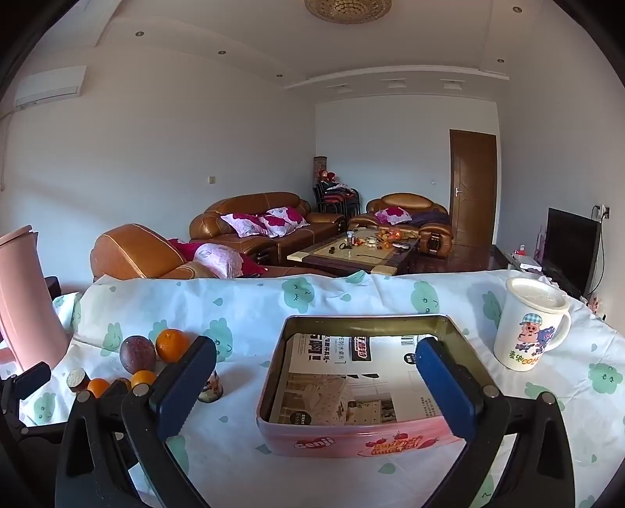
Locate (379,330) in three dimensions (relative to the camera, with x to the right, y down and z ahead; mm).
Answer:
(79, 74, 281)

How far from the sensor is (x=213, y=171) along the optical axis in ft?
8.521

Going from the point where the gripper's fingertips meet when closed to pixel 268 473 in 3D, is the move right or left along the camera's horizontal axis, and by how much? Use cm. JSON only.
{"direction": "left", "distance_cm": 3.7}

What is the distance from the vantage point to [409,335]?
0.282m

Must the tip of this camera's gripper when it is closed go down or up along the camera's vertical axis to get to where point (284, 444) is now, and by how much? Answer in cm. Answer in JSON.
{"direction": "down", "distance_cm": 9.4}

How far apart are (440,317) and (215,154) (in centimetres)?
307.0

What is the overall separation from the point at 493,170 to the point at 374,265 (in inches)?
142.60

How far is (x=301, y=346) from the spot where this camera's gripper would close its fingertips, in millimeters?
162

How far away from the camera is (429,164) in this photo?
363.6cm

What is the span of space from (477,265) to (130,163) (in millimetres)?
4497

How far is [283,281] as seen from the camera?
340 millimetres

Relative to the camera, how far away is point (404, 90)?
321.6cm

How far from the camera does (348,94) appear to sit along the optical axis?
3.643m

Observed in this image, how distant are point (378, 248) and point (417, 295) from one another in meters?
1.669

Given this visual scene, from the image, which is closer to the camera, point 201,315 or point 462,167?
point 201,315

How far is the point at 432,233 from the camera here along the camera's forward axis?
3.003 metres

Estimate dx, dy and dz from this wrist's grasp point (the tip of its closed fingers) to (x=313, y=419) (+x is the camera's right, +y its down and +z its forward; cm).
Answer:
(-0.3, 10.0, 5.9)

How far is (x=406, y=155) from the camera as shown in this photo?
3.761 meters

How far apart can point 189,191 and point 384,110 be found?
3670 mm

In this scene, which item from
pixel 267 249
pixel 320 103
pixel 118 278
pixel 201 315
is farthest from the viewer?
pixel 320 103

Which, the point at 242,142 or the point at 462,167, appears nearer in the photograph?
the point at 242,142

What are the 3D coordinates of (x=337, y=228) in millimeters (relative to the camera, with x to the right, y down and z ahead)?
(339, -616, 3568)

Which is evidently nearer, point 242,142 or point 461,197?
point 242,142

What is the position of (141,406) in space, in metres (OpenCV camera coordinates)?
(-0.054, 0.042, 0.051)

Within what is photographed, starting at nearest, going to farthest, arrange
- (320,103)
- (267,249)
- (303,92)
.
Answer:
(267,249), (303,92), (320,103)

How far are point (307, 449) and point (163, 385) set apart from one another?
0.136 metres

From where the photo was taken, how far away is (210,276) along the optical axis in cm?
114.0
